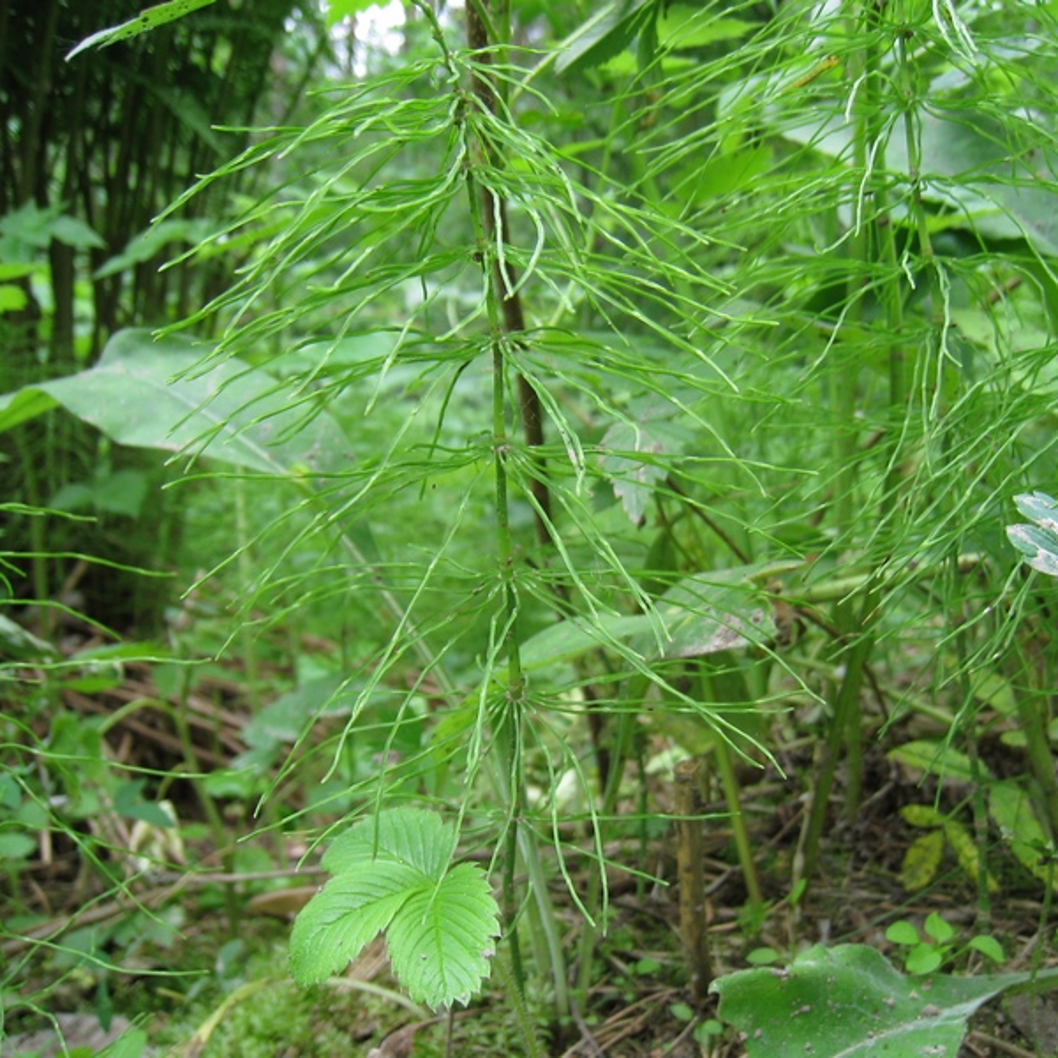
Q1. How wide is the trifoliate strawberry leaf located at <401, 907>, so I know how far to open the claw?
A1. approx. 6.0cm

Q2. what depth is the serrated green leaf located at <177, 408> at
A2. approx. 75.7cm

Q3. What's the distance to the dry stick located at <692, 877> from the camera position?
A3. approx. 59.5cm

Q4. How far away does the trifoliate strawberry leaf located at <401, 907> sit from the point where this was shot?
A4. approx. 49.2cm

